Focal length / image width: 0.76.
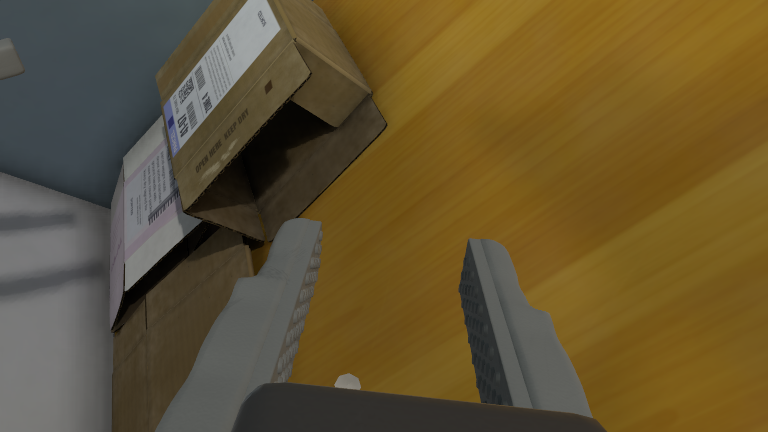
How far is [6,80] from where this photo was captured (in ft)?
1.778

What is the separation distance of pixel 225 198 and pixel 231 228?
3.5 centimetres

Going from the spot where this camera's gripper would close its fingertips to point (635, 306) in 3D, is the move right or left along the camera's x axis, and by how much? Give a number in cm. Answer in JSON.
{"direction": "right", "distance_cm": 11.3}

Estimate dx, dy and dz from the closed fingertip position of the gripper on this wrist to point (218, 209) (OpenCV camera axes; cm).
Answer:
(-12.8, -1.6, 27.6)

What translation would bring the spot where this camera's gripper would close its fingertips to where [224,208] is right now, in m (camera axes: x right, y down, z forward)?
(-0.126, -0.017, 0.283)

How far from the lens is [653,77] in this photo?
0.300 m

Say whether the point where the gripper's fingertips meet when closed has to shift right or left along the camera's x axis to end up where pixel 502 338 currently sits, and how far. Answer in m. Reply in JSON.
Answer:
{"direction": "right", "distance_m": 0.022}

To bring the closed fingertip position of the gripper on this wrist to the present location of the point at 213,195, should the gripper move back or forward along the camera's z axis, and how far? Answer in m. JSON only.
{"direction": "forward", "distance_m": 0.285}

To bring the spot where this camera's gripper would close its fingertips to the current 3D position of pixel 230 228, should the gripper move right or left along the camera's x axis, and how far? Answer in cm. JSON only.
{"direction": "left", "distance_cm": 11.8}

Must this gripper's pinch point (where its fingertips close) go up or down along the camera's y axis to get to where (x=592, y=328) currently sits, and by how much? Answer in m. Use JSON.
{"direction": "down", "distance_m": 0.042}

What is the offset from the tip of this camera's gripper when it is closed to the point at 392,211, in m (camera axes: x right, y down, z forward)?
(0.003, -0.014, 0.221)

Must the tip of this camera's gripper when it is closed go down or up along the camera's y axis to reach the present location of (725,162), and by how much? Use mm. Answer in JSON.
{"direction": "up", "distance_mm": 36}

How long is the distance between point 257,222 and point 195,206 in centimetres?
6.1

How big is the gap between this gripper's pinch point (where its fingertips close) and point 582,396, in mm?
76

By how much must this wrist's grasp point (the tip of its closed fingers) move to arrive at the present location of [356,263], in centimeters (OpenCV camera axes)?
(-2.1, 2.1, 22.7)

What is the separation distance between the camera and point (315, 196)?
1.460ft

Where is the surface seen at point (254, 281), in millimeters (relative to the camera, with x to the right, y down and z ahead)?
(-28, 14, 127)

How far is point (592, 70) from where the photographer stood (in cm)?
32.5

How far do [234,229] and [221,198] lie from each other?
0.108ft

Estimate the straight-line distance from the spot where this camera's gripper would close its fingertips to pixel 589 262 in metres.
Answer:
0.158
